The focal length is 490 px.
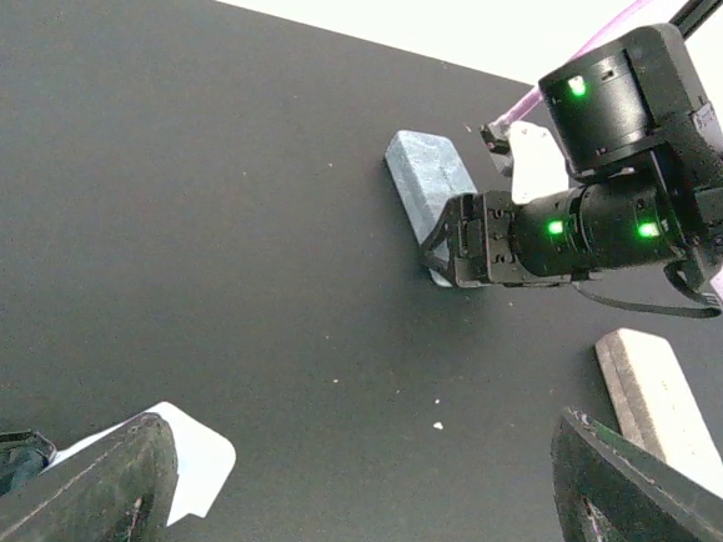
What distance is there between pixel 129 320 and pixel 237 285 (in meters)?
0.073

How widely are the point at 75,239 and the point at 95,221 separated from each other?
1.8cm

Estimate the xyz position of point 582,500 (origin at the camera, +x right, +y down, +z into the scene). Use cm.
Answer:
(3.8, 3.9, 8.2)

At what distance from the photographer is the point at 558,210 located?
1.000ft

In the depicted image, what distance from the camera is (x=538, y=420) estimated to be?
38.1cm

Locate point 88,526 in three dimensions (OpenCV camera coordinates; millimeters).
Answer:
(-38, 36, 67)

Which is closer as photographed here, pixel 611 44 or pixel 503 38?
pixel 611 44

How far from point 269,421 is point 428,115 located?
412mm

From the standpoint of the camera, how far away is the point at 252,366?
307 mm

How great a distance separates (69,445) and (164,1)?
432 millimetres

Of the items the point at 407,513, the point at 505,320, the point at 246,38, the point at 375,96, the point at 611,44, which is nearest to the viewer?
the point at 611,44

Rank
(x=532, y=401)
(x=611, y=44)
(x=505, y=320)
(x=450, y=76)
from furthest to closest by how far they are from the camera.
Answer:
1. (x=450, y=76)
2. (x=505, y=320)
3. (x=532, y=401)
4. (x=611, y=44)

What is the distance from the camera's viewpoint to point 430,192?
427mm

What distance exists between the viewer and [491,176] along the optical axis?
1.818 feet

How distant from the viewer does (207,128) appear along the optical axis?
1.339ft

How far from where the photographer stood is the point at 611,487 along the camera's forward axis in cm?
7.3

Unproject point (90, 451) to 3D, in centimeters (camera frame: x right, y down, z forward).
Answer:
(-4.2, 2.8, 7.6)

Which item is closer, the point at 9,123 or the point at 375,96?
the point at 9,123

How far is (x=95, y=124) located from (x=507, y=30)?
21.74 inches

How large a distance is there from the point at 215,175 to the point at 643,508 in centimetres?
36.8

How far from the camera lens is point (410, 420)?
333 mm

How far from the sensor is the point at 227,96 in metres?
0.442

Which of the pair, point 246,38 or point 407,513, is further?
point 246,38
